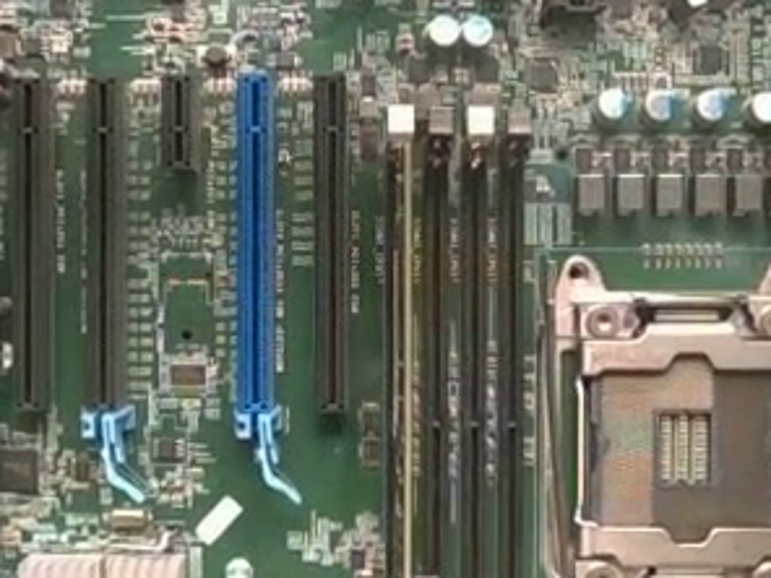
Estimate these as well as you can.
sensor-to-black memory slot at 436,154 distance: 27 centimetres
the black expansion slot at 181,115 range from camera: 28 centimetres
